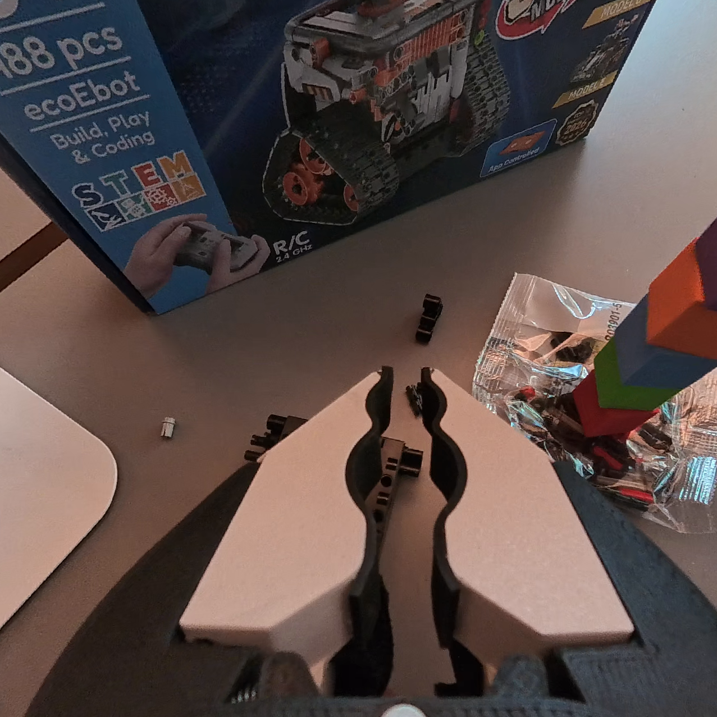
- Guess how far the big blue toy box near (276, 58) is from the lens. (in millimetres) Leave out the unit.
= 196
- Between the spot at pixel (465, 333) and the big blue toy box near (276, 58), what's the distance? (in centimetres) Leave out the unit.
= 14.8
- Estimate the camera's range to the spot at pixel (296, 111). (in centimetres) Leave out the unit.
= 21.6
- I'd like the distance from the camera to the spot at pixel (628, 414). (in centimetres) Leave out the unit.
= 18.7
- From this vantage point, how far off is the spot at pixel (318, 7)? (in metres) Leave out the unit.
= 0.188
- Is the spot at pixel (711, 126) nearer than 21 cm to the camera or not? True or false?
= False
